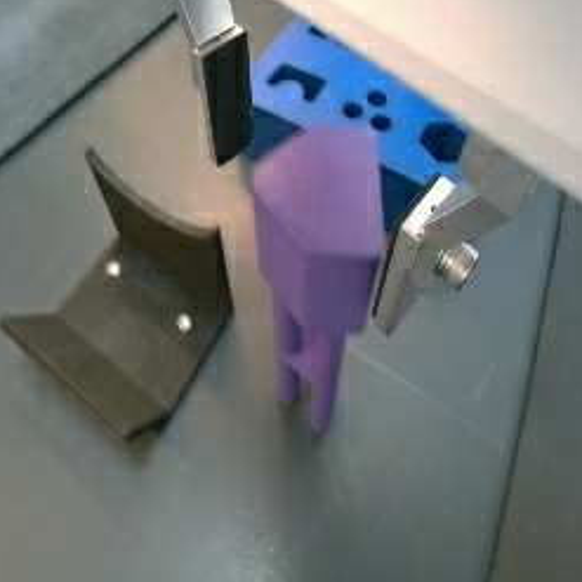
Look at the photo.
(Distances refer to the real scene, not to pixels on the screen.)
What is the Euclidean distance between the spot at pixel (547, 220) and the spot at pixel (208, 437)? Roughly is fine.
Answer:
32 cm
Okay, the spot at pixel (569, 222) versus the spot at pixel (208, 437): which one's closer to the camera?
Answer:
The spot at pixel (208, 437)
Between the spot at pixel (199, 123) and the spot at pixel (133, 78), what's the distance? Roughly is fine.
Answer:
11 cm
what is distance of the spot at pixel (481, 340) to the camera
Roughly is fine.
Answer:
28 cm
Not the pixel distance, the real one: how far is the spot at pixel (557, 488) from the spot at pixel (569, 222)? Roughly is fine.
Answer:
18 cm
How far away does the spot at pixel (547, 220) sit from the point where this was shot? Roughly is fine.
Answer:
33 cm
